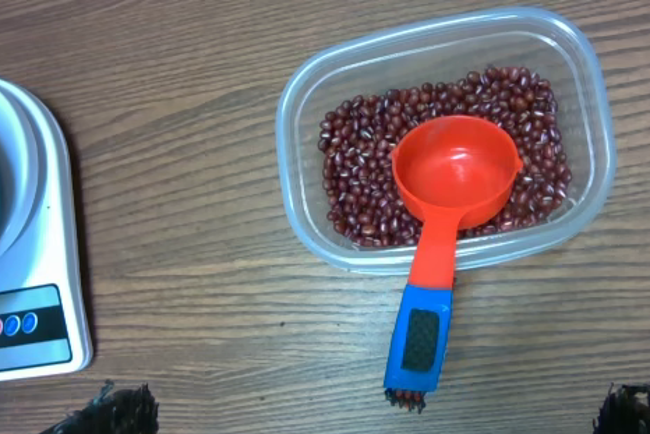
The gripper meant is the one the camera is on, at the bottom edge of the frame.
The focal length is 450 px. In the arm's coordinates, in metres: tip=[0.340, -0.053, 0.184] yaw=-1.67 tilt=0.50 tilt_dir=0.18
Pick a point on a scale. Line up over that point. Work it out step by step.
Scale: pixel (13, 330)
Where the gripper would land: (414, 344)
Error right in the image ≈ -0.287 m
Error up in the image ≈ -0.012 m, ignoring height (the point only appears above the landing spot because of the viewpoint)
Image right, in the arm's axes = (cos(yaw), sin(yaw)) = (cos(-1.67), sin(-1.67)) = (-0.099, -0.995)
Image up, in the arm's axes = (-sin(yaw), cos(yaw)) = (0.995, -0.099)
Move = error right × image right + error up × image up = -0.287 × (-0.099, -0.995) + (-0.012) × (0.995, -0.099) = (0.016, 0.287) m
Goal = tip + move = (0.340, -0.053) + (0.016, 0.287) = (0.356, 0.234) m
Length of the move = √(0.016² + 0.287²) = 0.287 m
Lined up before moving (within 0.02 m)? 0.287 ≥ 0.02, so no
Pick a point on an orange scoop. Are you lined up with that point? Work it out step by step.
Orange scoop: pixel (456, 158)
Where the gripper would land: (414, 344)
Error right in the image ≈ 0.019 m
Error up in the image ≈ 0.096 m
Image right, in the arm's axes = (cos(yaw), sin(yaw)) = (cos(-1.67), sin(-1.67)) = (-0.099, -0.995)
Image up, in the arm's axes = (-sin(yaw), cos(yaw)) = (0.995, -0.099)
Move = error right × image right + error up × image up = 0.019 × (-0.099, -0.995) + 0.096 × (0.995, -0.099) = (0.094, -0.028) m
Goal = tip + move = (0.340, -0.053) + (0.094, -0.028) = (0.434, -0.081) m
Length of the move = √(0.094² + (-0.028)²) = 0.098 m
Lined up (within 0.02 m)? 0.098 ≥ 0.02, so no
